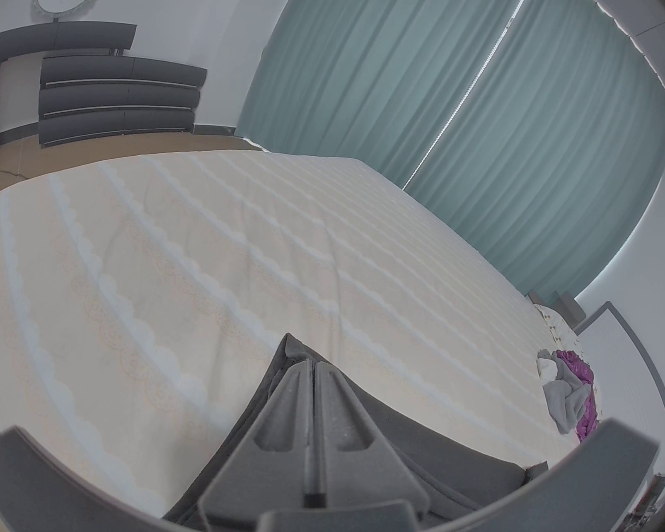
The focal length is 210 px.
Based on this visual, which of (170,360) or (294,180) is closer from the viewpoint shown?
(170,360)

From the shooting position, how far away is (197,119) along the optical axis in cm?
147.7

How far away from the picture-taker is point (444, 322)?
36.0 centimetres

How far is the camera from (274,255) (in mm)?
264

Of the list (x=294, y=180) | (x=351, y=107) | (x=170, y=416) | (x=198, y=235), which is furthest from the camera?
(x=351, y=107)

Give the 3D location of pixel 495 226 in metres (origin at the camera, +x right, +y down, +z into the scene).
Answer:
(1.187, -0.274, 1.336)

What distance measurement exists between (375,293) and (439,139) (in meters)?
1.491

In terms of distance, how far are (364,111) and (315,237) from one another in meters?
1.572

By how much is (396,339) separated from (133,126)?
1962mm

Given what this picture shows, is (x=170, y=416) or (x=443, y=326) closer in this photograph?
(x=170, y=416)

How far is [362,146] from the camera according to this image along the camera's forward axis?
1514 mm

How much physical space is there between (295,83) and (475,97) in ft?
4.745

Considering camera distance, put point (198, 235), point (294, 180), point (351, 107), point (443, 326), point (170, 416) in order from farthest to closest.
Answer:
point (351, 107) > point (294, 180) > point (443, 326) > point (198, 235) > point (170, 416)

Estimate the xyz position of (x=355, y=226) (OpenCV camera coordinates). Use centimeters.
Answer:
(4.9, -8.3, 44.9)

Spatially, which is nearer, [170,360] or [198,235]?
[170,360]

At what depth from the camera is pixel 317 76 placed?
4.627 feet

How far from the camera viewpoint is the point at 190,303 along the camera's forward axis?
0.163 meters

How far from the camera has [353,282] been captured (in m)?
0.307

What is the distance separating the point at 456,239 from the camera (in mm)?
1015

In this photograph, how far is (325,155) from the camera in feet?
5.456

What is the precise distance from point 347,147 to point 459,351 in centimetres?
164.9

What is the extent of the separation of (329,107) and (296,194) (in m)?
1.564

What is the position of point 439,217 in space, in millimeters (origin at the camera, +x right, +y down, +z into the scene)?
(795, -350, 1487)
